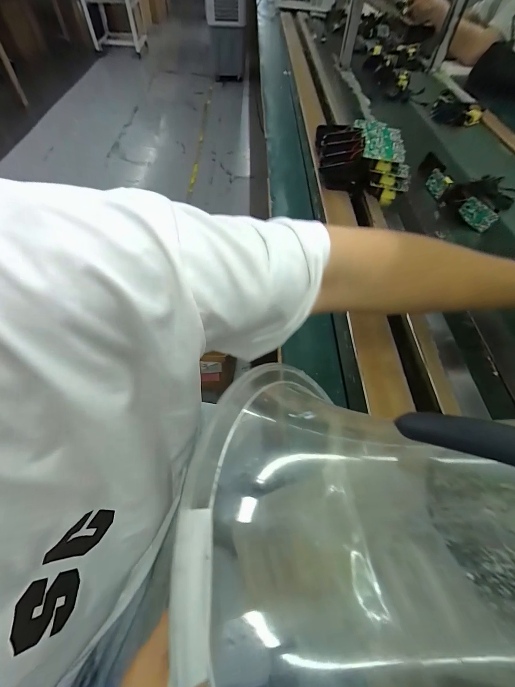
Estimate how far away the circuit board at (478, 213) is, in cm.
56.0
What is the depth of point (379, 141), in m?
0.503
